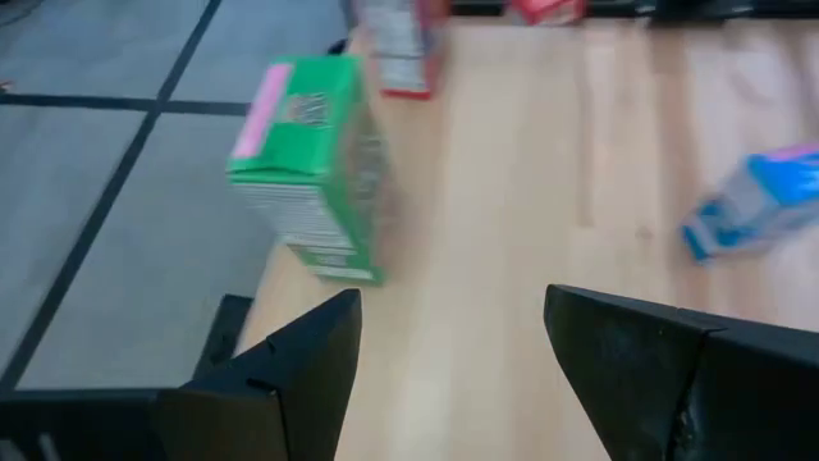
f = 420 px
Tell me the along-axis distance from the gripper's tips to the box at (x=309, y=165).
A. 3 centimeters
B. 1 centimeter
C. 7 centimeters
C.
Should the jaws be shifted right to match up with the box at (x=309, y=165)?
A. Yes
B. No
B.
